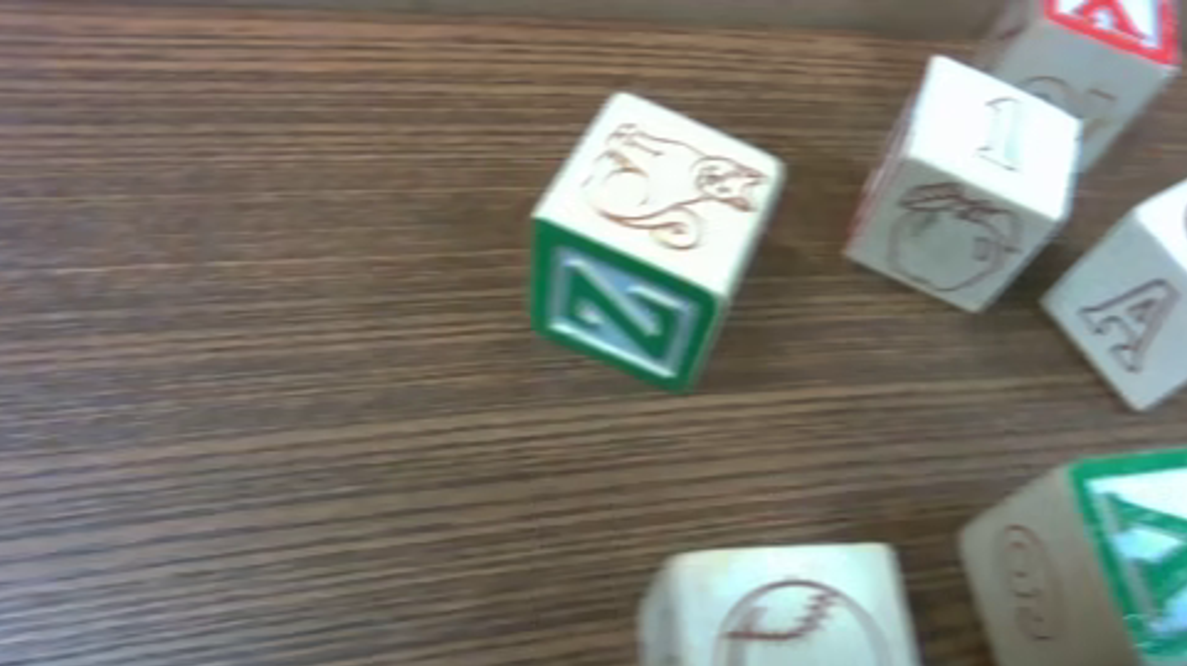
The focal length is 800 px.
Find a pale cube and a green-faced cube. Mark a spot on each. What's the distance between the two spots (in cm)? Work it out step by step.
Pale cube: at (1087, 50), depth ~ 16.3 cm
Green-faced cube: at (652, 213), depth ~ 11.9 cm
Difference across the image ~ 9.9 cm
Depth difference = 16.3 - 11.9 = 4.4 cm
Distance = sqrt(difference across the image**2 + depth difference**2) = sqrt(9.9**2 + 4.4**2) = 10.8 cm
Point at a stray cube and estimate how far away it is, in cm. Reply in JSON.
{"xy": [778, 652], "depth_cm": 9.6}
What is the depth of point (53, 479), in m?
0.116
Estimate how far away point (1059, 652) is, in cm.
11.7
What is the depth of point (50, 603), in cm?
10.9
